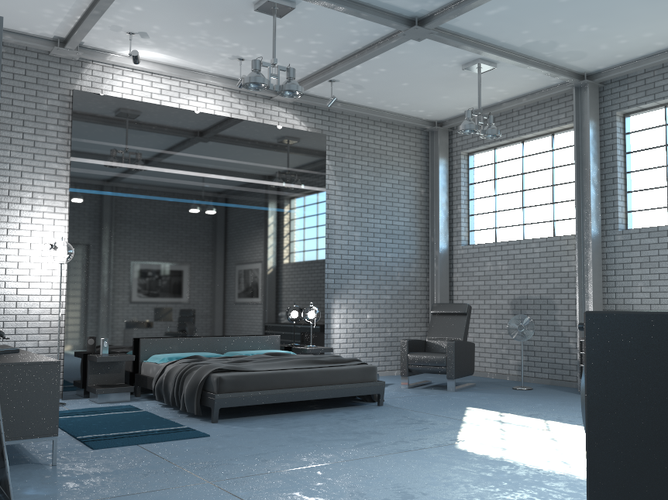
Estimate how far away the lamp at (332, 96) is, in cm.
901.9
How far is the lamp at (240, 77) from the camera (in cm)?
825.8
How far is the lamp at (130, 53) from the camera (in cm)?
749.3
